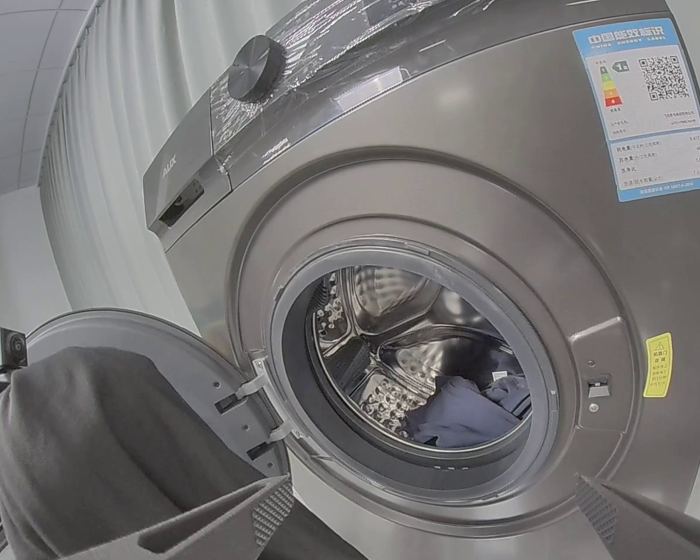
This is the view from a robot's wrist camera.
range to the point at (186, 161)	34 centimetres
lens-to-point at (467, 265) distance	21 centimetres
the point at (228, 337) camera depth	41 centimetres
more distant of the point at (494, 381) / the point at (599, 118)	the point at (494, 381)
